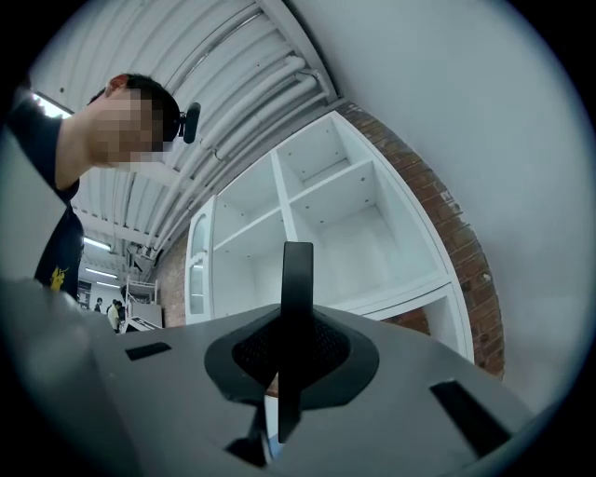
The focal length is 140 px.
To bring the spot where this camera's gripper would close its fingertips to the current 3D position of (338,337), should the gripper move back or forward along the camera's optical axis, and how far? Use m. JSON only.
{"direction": "back", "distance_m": 0.044}

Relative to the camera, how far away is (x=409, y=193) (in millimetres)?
249

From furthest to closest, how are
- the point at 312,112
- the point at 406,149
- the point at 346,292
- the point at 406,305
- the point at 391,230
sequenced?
1. the point at 312,112
2. the point at 406,149
3. the point at 346,292
4. the point at 391,230
5. the point at 406,305

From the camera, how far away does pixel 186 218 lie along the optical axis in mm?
1616

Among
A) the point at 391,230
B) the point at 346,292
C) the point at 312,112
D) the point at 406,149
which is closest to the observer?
the point at 391,230

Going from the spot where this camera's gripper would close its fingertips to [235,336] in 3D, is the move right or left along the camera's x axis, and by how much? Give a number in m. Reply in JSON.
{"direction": "left", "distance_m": 0.022}

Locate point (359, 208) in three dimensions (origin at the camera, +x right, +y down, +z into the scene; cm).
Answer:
(23.9, -11.3, 51.4)

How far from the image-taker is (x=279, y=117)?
91.5 centimetres

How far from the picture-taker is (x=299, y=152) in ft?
1.857

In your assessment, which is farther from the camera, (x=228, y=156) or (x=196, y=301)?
(x=228, y=156)

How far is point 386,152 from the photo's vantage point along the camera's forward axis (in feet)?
1.945

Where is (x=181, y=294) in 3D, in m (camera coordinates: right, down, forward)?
(-1.438, 0.707, 1.376)

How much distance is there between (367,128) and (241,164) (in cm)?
111.8

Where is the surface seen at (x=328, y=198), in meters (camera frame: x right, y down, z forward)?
(0.093, -0.119, 0.423)

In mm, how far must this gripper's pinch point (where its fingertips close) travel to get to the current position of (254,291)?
660

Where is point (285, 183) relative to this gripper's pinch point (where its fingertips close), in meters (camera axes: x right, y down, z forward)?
(-0.036, -0.238, 0.353)

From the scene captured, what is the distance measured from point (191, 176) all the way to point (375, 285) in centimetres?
190.0

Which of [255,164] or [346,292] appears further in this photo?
[255,164]

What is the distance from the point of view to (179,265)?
1.606 metres

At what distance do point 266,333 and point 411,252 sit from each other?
40.2 centimetres

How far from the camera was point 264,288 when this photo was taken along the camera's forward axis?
0.675 m

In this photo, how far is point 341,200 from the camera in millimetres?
447

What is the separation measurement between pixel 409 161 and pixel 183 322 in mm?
2376

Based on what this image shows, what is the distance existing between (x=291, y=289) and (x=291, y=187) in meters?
0.468

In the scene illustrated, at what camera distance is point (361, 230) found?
1.698ft

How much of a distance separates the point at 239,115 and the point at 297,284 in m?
1.264

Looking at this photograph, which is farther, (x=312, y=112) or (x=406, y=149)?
(x=312, y=112)
